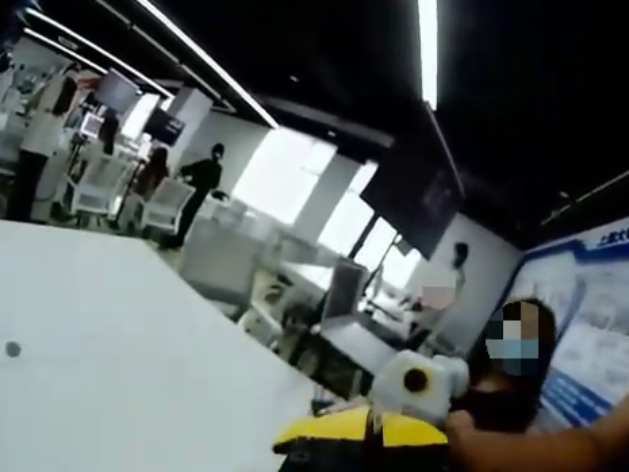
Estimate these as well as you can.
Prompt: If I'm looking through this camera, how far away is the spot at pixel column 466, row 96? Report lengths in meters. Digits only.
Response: 2.19

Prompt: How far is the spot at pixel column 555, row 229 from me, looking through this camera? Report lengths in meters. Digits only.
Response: 2.89

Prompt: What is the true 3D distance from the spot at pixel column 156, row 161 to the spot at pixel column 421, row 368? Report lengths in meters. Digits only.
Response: 3.40

